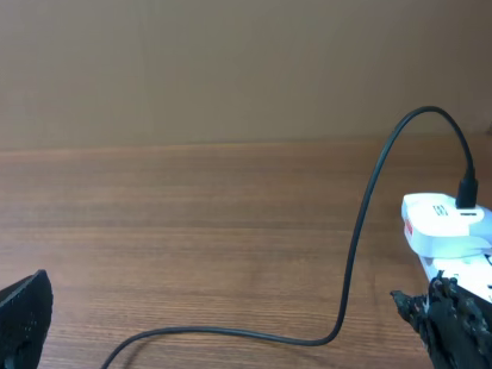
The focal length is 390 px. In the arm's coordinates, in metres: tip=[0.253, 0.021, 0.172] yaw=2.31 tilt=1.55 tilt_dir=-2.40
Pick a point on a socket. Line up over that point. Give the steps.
Socket: at (456, 232)
Where the gripper would land: below the image
Gap right in the image ≈ 0.164 m
Gap up in the image ≈ 0.182 m
Image right, in the arm's axes = (cos(yaw), sin(yaw)) = (cos(2.31), sin(2.31)) = (-0.674, 0.739)
Image up, in the arm's axes = (-sin(yaw), cos(yaw)) = (-0.739, -0.674)
Move = gap right × image right + gap up × image up = 0.164 × (-0.674, 0.739) + 0.182 × (-0.739, -0.674) = (-0.245, -0.001) m
New position = tip + move = (0.253, 0.021) + (-0.245, -0.001) = (0.008, 0.020) m
Length of the move = √((-0.245)² + (-0.001)²) = 0.245 m
Lined up to begin with (within 0.02 m)? 0.245 ≥ 0.02, so no
